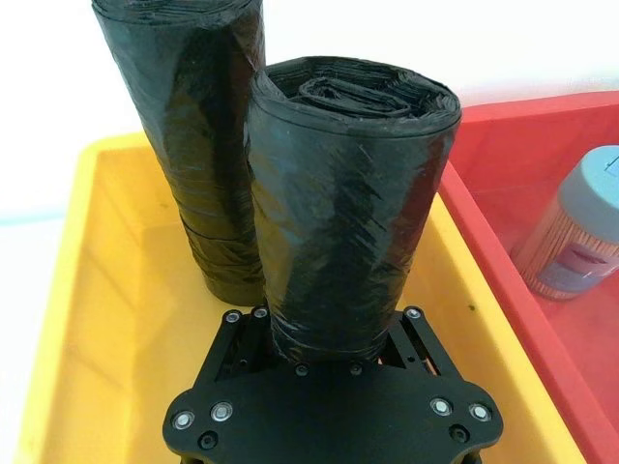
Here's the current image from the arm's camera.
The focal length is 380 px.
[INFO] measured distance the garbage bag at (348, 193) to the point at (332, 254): 1.9cm
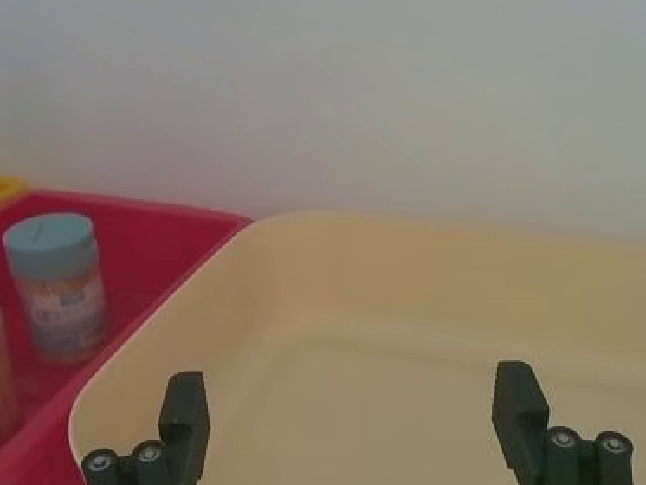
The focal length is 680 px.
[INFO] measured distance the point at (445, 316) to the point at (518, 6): 18.0cm
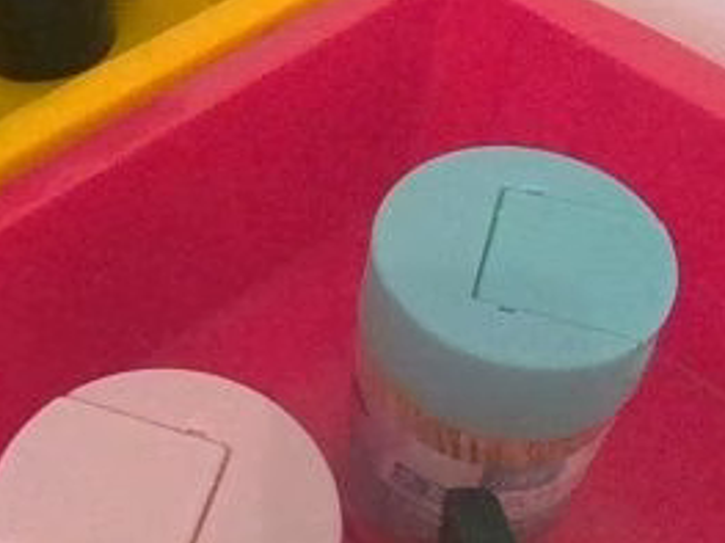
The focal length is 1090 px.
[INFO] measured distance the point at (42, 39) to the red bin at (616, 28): 15.2cm
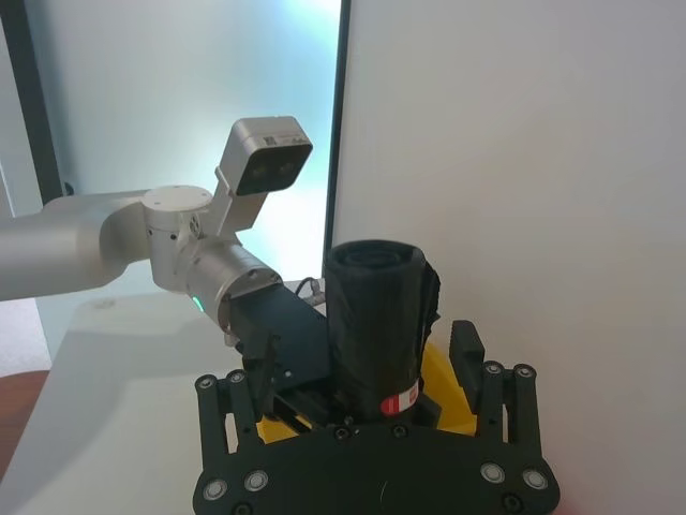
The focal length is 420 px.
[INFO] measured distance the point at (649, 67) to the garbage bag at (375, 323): 27.6cm
